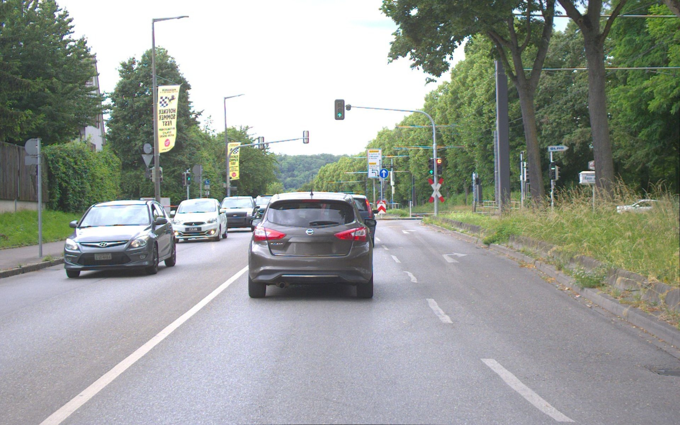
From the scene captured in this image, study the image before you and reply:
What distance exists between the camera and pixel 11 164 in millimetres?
42723

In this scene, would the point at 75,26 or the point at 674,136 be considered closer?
the point at 75,26

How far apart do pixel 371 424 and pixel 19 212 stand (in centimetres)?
3624

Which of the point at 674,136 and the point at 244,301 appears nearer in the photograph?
the point at 244,301

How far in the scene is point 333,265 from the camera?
16172 mm

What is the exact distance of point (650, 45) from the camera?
60.9 metres

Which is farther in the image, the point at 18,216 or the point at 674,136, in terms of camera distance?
the point at 674,136

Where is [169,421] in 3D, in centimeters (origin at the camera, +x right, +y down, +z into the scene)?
(-112, 140, 805)

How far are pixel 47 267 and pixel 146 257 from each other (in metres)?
4.57

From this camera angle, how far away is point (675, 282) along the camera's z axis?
50.4ft

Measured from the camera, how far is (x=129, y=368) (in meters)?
10.4

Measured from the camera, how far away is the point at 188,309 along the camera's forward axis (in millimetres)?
15811

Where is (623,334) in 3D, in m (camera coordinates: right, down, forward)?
(3.11, 1.36, 13.20)

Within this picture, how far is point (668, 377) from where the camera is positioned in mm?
10497

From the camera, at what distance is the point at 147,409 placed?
846cm

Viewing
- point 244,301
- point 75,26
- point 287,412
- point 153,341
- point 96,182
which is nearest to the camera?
point 287,412

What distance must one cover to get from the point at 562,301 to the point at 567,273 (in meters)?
4.03

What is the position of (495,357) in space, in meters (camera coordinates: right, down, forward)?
(1.46, 1.37, 11.23)

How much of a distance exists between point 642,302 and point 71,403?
8.71 metres

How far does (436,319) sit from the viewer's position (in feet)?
47.4

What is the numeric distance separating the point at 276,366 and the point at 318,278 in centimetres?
573

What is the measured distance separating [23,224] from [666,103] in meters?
31.4

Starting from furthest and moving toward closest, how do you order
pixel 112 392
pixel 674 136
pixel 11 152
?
pixel 674 136
pixel 11 152
pixel 112 392
